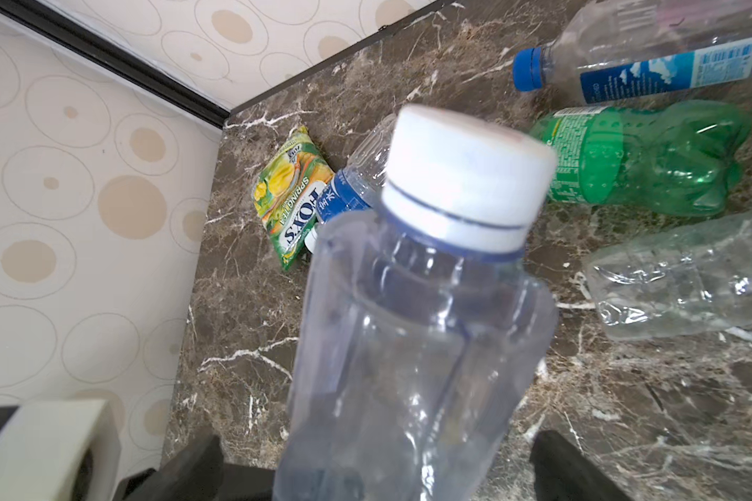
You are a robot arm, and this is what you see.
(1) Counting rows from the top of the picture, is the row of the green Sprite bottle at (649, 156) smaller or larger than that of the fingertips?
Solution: Smaller.
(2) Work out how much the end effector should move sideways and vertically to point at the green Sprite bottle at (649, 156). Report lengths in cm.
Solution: Right: 15.9cm, up: 4.1cm.
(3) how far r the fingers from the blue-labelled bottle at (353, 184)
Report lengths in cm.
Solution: 27.9cm.
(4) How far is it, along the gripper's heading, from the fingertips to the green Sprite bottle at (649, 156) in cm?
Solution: 14.1cm.
